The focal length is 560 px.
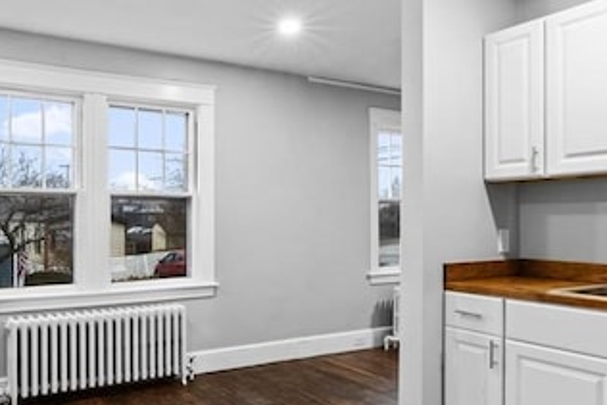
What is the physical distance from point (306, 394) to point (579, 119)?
2.43 m

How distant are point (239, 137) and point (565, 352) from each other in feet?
9.87

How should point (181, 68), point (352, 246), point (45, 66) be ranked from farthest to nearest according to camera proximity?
point (352, 246) → point (181, 68) → point (45, 66)

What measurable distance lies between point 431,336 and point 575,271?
859 mm

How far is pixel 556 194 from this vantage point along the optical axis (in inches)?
133

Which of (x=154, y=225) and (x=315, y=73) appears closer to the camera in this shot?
(x=154, y=225)

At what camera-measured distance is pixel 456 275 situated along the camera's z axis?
10.2 ft

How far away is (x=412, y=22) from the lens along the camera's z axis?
3101 mm

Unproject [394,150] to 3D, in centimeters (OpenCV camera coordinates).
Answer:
(88, -52, 608)

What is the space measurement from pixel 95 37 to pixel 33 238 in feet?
5.09

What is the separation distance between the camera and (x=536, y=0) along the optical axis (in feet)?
11.4

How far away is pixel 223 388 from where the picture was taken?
13.5 ft

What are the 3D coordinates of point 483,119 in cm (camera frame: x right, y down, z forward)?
(93, -44, 329)

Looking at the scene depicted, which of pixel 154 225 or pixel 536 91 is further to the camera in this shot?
pixel 154 225

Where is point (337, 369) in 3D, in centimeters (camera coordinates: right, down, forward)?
(25, 141, 477)

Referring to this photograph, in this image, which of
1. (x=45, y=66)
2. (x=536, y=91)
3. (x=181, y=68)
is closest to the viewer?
(x=536, y=91)

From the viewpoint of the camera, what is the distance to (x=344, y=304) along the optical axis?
5.48 meters

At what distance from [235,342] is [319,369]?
736 millimetres

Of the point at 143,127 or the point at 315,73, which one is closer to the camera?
the point at 143,127

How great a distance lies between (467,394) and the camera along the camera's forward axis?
2.94m

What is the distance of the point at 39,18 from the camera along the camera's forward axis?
3.48m

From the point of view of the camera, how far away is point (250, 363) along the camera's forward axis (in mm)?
4746

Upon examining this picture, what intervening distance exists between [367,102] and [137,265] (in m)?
2.83
